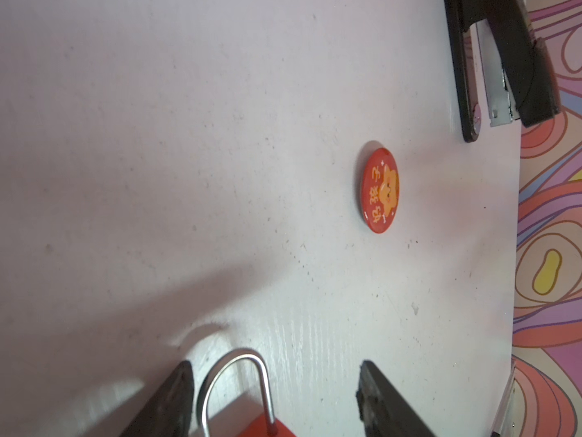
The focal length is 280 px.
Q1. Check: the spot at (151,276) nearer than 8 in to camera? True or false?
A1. True.

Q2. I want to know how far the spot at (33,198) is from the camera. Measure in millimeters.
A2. It's about 64 mm away.

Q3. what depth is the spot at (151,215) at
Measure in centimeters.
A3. Approximately 8.4 cm.

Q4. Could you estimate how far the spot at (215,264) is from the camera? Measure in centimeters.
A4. Approximately 10.1 cm.

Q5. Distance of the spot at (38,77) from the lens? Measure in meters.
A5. The camera is 0.064 m from the spot at (38,77).

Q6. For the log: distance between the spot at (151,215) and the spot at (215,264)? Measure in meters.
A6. It's about 0.029 m.

